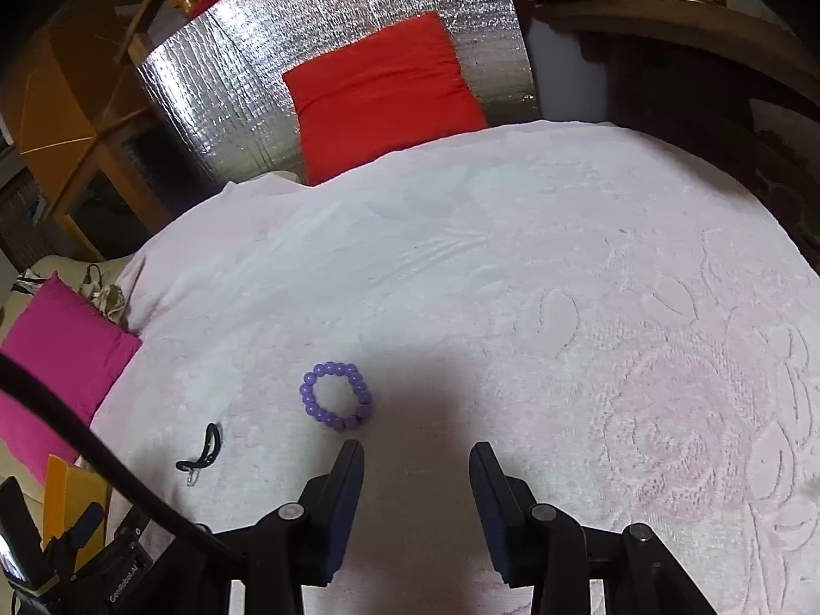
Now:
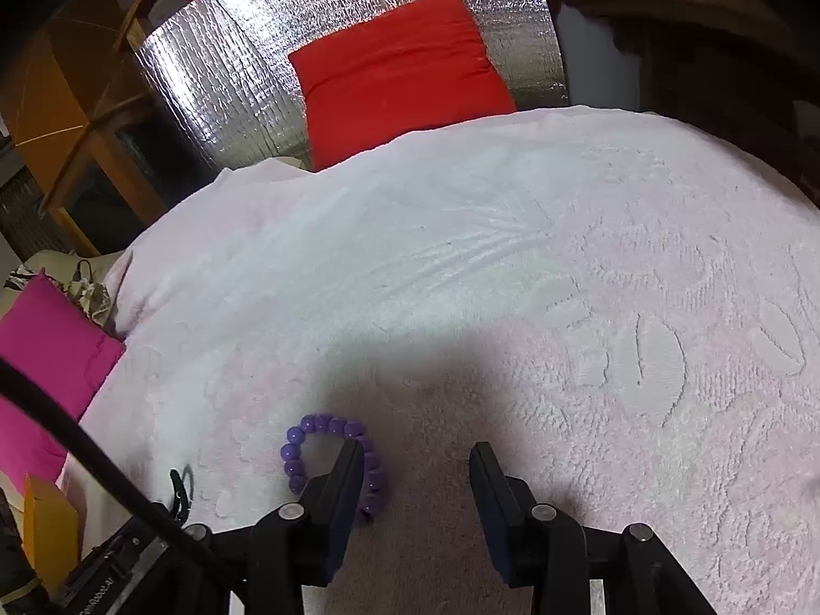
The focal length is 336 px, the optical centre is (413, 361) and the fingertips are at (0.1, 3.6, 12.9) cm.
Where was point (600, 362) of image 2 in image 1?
[511, 320]
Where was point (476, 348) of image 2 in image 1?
[430, 315]
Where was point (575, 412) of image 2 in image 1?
[492, 350]
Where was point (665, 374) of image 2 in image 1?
[561, 326]
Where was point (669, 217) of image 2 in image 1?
[587, 217]
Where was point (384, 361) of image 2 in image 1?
[370, 328]
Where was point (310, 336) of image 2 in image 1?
[317, 315]
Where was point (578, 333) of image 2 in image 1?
[497, 302]
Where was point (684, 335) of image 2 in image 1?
[580, 300]
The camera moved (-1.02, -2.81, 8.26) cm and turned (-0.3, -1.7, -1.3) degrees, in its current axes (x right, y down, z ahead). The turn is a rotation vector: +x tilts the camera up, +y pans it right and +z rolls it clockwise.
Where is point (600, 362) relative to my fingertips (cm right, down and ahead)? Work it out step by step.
In image 1: (511, 320)
Lens distortion: too large to triangulate
Estimated depth ≈ 13.4 cm
Right of the camera ≈ 8.4 cm
Down from the camera ≈ 0.1 cm
Offset = (right, down, depth) - fingertips = (8.4, 0.1, 13.4) - (0.1, 3.6, 12.9) = (8.3, -3.5, 0.5) cm
If I closed now, would that point be between the fingertips? no
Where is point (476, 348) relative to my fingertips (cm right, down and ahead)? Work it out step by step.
In image 1: (430, 315)
Lens distortion: small
Corrected for the turn = (430, 315) rotated by (0.3, 1.7, 1.3) degrees = (441, 314)
Disparity in x = 441 - 476 = -35 px
Pixels from centre = 441 - 413 = 28 px
Depth = (focal length * move right - pixels from centre * move ahead) / disparity = (336 * (-1.02) - 28 * 8.26) / (-35) = (-342.72 - 231.28) / (-35) = -574 / (-35) = 16.4 cm
Right of the camera = (x - centre x) * depth / focal length = (476 - 413) * 16.4 / 336 = 3.1 cm
Down from the camera = (y - centre y) * depth / focal length = (348 - 361) * 16.4 / 336 = -0.6 cm
Offset = (right, down, depth) - fingertips = (3.1, -0.6, 16.4) - (0.1, 3.6, 12.9) = (3.0, -4.2, 3.5) cm
If I closed now, would that point be between the fingertips? no
